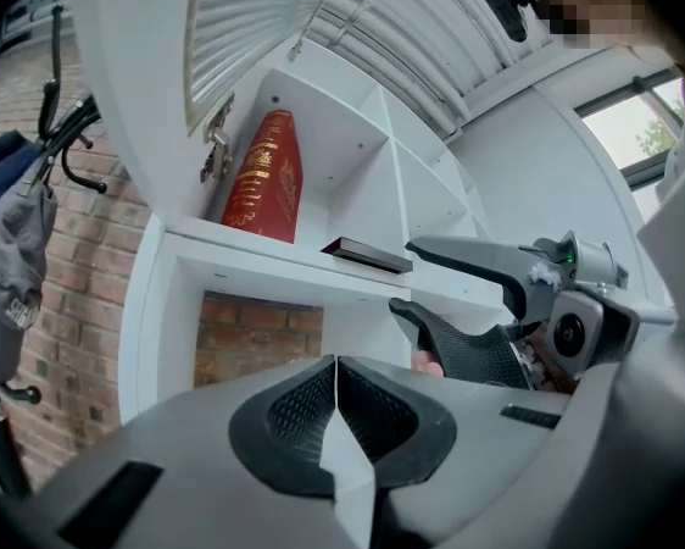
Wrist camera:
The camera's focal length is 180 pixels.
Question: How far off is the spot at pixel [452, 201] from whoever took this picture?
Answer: 21.0 inches or so.

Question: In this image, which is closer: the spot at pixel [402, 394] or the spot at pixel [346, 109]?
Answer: The spot at pixel [402, 394] is closest.

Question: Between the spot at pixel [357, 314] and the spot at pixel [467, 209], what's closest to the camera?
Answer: Looks like the spot at pixel [357, 314].

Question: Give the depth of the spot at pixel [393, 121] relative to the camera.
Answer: The depth is 21.7 inches.

